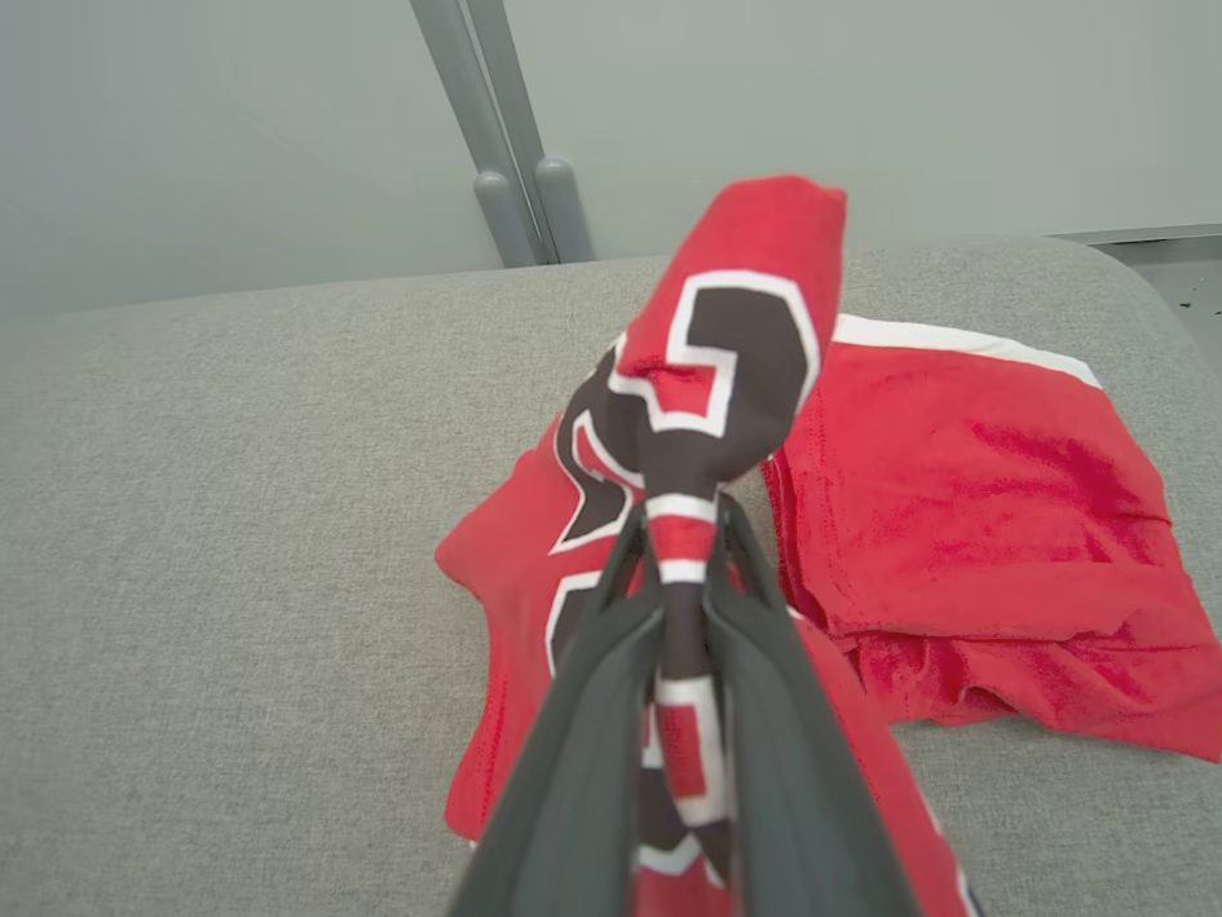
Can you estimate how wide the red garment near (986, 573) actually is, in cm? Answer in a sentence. The red garment near (986, 573) is roughly 16.0 cm across.
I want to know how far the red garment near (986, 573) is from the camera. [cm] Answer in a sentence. The estimated depth of the red garment near (986, 573) from the camera is 22.2 cm.
